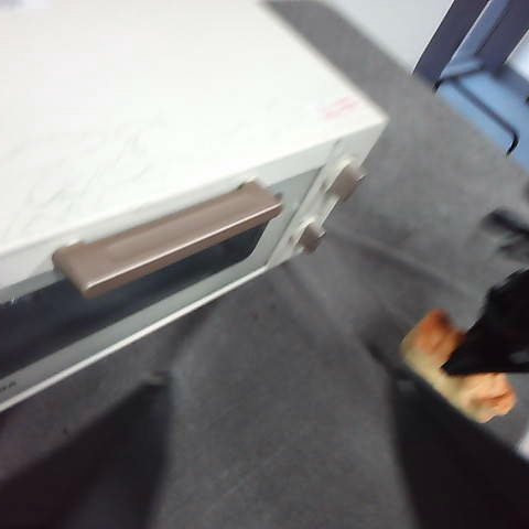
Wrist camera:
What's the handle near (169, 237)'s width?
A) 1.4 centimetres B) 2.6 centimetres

B

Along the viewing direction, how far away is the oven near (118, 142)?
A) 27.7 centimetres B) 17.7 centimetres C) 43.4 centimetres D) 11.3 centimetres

A

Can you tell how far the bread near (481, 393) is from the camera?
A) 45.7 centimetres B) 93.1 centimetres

A

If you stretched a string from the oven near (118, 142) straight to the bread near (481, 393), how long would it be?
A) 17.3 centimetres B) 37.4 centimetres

B

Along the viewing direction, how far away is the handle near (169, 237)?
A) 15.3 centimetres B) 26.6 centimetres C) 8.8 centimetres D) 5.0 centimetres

B

